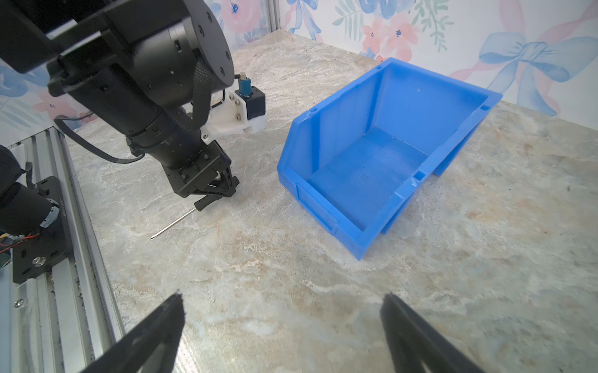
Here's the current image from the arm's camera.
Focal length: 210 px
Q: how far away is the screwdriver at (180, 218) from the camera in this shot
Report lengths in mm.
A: 334 millimetres
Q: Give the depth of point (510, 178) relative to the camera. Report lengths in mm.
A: 312 millimetres
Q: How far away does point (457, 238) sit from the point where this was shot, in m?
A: 0.271 metres
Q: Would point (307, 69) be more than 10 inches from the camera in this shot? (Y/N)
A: Y
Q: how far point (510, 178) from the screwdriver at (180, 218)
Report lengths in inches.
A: 19.9 inches
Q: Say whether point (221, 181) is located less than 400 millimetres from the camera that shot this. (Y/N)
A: Y
